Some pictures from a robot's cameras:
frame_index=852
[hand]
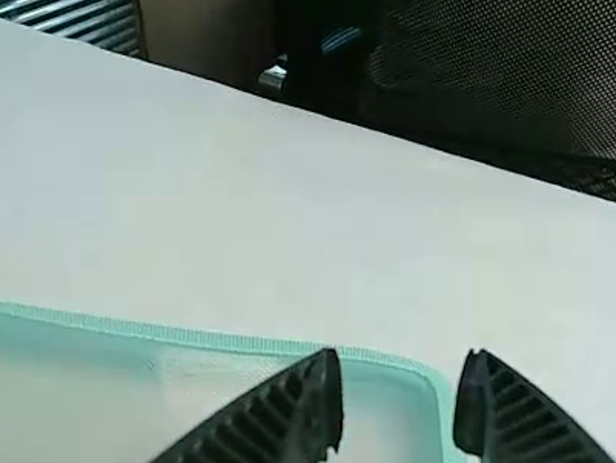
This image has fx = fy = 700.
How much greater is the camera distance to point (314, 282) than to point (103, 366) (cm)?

5.2

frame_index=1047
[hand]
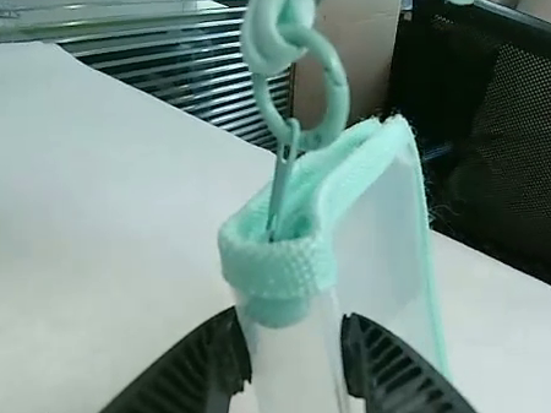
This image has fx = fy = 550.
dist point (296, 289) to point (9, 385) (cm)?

24.3

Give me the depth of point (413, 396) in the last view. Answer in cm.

9.8

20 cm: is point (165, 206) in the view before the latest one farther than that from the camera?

Yes

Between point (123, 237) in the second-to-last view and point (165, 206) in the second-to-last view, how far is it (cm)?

3.1

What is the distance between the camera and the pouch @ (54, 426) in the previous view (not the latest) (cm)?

25.0

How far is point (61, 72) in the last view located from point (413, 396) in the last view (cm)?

65.6

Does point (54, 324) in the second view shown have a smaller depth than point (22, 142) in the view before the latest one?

Yes

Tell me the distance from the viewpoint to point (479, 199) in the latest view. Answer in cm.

70.2

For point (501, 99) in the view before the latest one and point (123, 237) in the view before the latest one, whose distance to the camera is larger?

point (501, 99) in the view before the latest one

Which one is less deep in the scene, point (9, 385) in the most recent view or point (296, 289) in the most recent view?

point (296, 289) in the most recent view

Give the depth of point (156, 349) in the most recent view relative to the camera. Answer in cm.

33.3

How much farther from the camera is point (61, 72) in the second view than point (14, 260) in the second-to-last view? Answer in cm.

35.0

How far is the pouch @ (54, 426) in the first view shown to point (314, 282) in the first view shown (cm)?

12.5

